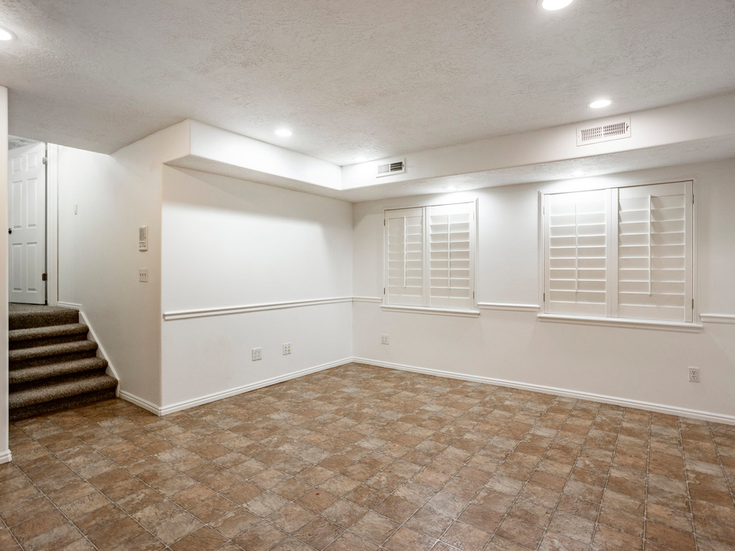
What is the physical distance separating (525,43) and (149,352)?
3.86m

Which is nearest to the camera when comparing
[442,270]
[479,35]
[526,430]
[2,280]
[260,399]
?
[479,35]

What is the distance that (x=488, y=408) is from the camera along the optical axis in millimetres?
3863

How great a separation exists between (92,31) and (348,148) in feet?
8.06

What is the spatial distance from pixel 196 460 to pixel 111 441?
32.6 inches

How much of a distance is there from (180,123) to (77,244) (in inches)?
94.2

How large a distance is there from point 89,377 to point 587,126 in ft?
17.5

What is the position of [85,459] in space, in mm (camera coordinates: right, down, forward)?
(-1964, 1280, 2829)

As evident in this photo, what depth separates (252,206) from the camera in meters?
4.45

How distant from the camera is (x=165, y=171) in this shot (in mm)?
3676

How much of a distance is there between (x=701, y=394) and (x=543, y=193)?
236 cm

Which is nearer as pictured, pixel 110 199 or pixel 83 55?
pixel 83 55

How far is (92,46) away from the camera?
230 centimetres

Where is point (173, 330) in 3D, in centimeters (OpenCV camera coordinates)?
(-179, 51, 375)

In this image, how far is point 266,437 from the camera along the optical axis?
10.5ft

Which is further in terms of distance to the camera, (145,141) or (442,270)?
(442,270)

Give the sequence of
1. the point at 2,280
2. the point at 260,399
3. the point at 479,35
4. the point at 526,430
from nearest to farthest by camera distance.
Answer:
the point at 479,35 → the point at 2,280 → the point at 526,430 → the point at 260,399

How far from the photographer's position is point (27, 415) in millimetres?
3620

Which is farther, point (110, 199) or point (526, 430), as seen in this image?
point (110, 199)

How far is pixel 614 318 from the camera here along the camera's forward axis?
13.1ft

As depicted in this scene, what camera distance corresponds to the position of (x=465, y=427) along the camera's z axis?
3394 mm

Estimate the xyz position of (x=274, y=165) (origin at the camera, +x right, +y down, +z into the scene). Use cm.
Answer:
(-96, -114, 420)

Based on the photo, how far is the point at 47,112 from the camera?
3.23 metres
